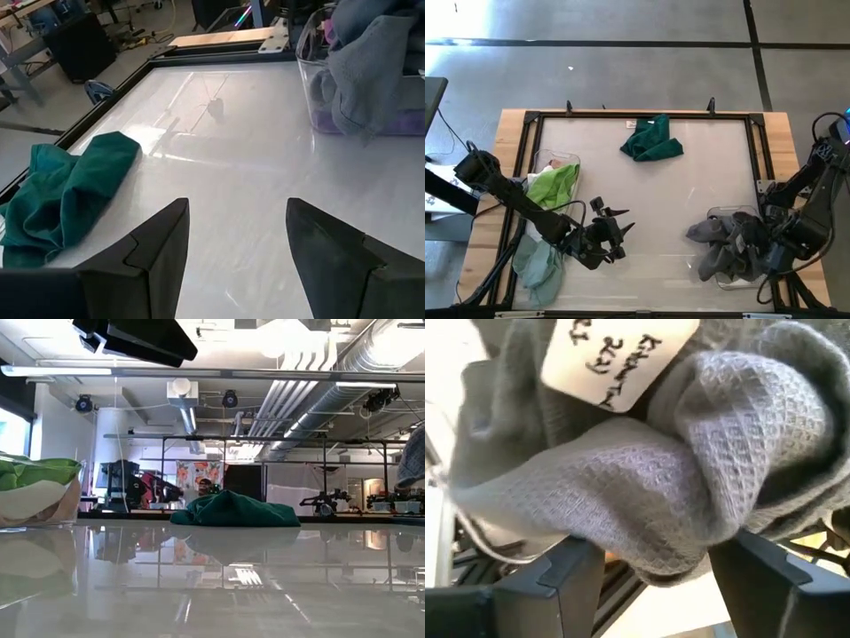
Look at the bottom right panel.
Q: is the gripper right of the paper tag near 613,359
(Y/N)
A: Y
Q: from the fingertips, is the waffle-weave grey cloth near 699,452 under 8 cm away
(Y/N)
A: Y
